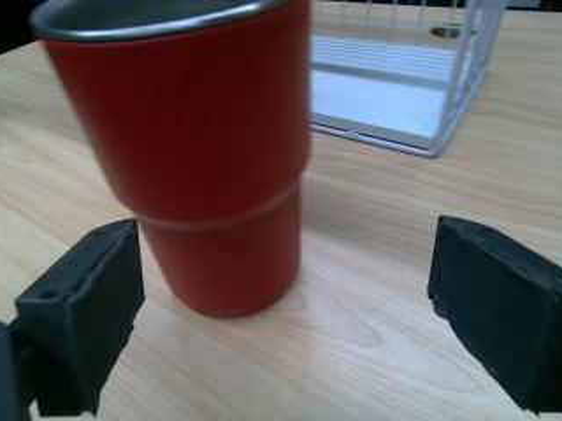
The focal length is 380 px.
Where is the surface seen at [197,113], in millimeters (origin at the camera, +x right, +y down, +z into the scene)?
(-24, -27, 106)

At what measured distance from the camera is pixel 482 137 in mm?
279

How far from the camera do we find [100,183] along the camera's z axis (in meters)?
0.267

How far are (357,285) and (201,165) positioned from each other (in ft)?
0.360

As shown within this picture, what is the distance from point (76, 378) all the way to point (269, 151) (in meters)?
0.084

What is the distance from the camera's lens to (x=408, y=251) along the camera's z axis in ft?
0.673

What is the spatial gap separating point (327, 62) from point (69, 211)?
25.7 cm

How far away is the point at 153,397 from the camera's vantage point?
0.504ft

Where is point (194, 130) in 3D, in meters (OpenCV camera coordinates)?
(-0.025, -0.023, 0.109)

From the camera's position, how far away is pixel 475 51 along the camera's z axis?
25.8cm

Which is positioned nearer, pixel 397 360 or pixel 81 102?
pixel 81 102

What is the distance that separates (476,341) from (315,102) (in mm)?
249

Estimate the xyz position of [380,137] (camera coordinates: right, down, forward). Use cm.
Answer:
(6.9, -5.1, 27.5)

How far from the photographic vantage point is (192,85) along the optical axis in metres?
0.101

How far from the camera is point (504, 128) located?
286 millimetres

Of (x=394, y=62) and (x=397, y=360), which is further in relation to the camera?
(x=394, y=62)

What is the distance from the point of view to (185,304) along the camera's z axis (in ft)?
0.612

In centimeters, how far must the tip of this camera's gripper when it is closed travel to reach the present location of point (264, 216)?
3.1

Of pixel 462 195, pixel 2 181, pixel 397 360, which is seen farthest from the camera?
pixel 2 181

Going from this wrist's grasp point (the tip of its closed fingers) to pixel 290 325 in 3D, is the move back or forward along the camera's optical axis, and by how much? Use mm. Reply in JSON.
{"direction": "forward", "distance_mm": 63}

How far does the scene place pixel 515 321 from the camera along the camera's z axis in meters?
0.071

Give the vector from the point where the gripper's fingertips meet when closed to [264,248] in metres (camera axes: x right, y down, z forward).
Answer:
(-0.007, 0.007, 0.041)

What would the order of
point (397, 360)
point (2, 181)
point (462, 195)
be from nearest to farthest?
point (397, 360), point (462, 195), point (2, 181)

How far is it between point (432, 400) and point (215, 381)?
8.6cm

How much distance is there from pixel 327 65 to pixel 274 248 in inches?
9.78

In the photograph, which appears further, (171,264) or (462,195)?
(462,195)

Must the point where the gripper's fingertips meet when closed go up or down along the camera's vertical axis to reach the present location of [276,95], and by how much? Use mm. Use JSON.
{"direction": "up", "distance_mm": 43}
